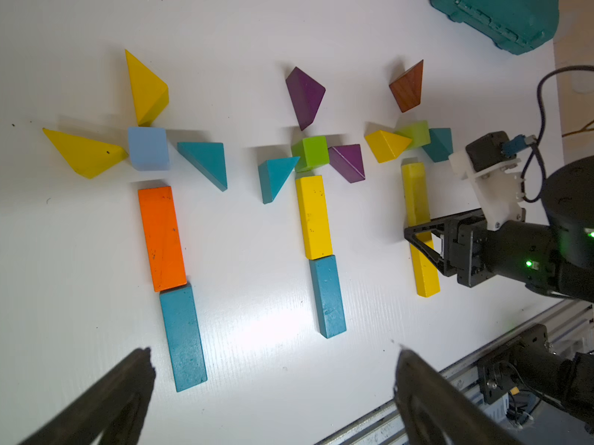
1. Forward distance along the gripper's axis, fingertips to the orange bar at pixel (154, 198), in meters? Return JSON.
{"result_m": 0.151}
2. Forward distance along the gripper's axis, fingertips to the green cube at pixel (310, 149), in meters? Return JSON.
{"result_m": 0.212}
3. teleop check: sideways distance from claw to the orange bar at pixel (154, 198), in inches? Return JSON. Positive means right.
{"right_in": -4.3}
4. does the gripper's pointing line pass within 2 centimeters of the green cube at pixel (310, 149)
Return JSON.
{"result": false}
